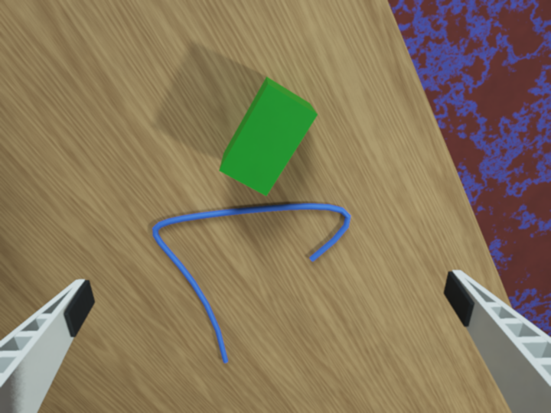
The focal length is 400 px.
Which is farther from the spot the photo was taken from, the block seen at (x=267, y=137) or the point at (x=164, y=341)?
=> The point at (x=164, y=341).
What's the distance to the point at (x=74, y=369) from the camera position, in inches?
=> 17.2 inches.
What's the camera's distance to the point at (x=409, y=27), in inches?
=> 38.4 inches.
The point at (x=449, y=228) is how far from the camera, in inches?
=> 15.1 inches.
